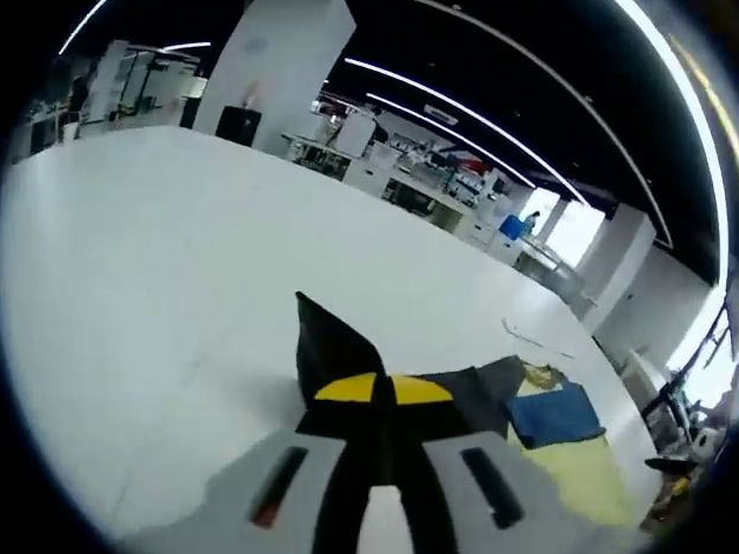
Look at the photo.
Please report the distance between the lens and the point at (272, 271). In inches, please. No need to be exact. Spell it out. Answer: thirteen inches
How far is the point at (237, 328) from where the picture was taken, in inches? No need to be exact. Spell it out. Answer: nine inches
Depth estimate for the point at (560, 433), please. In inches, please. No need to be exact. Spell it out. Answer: nine inches
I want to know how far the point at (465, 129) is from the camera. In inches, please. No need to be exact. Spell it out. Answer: two hundred nine inches
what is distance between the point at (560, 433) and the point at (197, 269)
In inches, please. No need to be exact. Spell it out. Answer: twenty-two inches
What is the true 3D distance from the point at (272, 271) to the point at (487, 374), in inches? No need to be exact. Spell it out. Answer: thirteen inches
